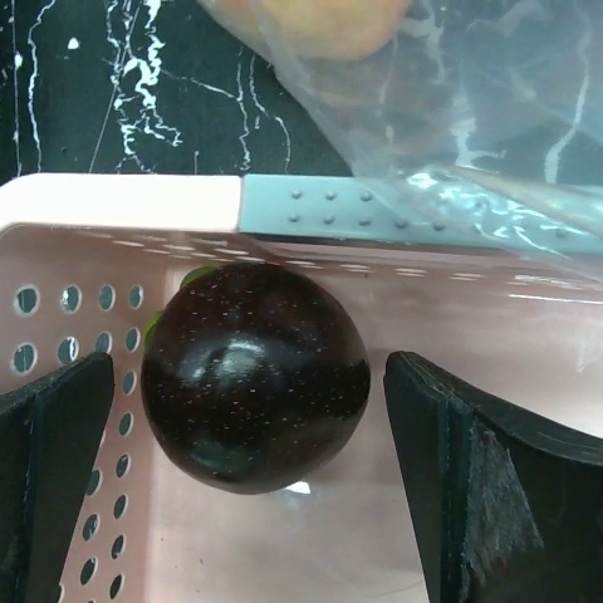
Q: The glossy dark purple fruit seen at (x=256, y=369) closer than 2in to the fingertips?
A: Yes
